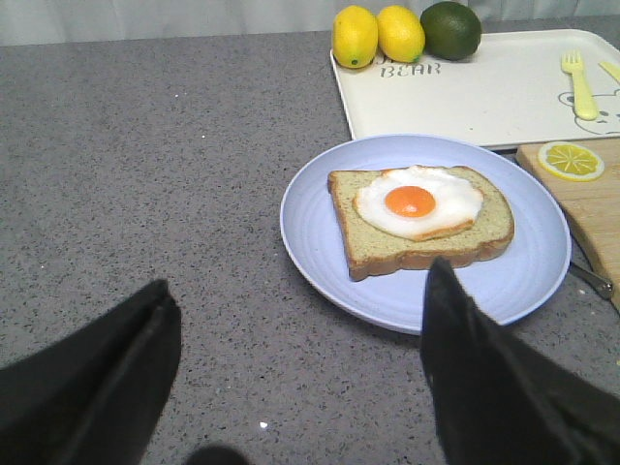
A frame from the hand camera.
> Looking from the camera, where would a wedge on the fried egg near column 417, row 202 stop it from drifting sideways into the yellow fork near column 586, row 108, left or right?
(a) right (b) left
(a)
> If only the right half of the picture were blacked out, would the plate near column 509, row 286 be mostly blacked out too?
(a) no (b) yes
(b)
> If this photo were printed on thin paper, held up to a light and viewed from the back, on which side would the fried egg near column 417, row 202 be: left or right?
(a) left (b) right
(a)
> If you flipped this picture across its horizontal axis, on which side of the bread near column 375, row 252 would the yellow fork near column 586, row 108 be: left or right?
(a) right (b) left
(a)
